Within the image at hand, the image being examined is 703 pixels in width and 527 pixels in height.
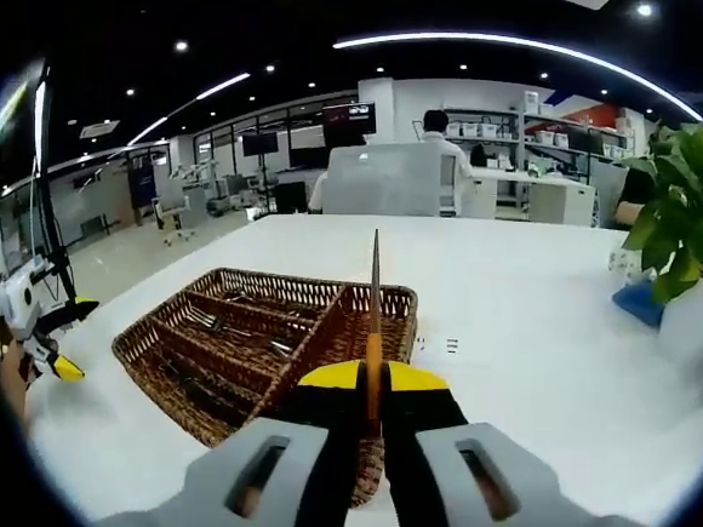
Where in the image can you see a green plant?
(685, 208)

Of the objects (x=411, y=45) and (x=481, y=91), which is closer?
(x=411, y=45)

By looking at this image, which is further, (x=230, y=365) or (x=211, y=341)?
(x=211, y=341)

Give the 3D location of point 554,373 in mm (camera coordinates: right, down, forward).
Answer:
(221, 129, 199)

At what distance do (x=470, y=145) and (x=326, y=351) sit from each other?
16.485 ft

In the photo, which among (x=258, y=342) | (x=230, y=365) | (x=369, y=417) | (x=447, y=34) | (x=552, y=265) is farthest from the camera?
(x=447, y=34)

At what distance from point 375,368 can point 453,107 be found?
5.111 metres

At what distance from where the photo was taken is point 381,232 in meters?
0.689

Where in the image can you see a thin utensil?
[373, 304]

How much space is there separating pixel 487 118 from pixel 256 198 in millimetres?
4878

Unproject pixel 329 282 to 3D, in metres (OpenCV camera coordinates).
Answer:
(-0.030, 0.026, 0.343)

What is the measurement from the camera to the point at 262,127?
16.272ft

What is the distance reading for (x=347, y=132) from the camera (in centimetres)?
261.1

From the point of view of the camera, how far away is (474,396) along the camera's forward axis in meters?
0.207

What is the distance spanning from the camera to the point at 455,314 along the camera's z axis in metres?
0.334

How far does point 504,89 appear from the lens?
3.446 meters

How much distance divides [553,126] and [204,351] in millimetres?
5603

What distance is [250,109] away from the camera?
187.16 inches

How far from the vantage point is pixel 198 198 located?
4026 millimetres
